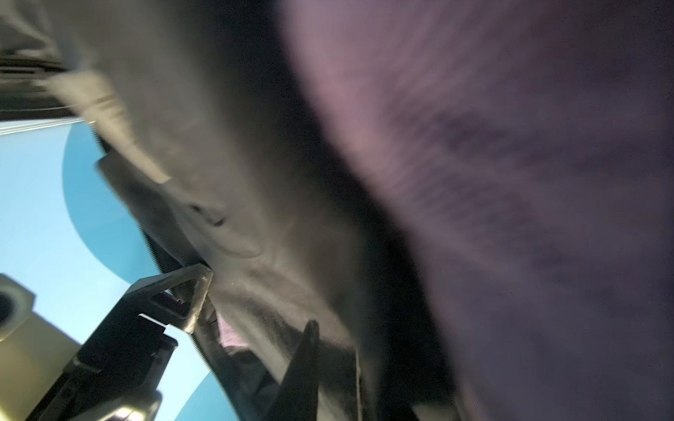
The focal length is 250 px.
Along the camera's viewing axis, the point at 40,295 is 514 millimeters out.
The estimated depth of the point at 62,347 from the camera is 169 millimeters.
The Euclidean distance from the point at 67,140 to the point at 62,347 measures 601 millimeters.
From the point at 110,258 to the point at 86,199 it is 136 millimeters.
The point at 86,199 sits 552 millimeters from the camera.
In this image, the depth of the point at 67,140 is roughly 532 millimeters.
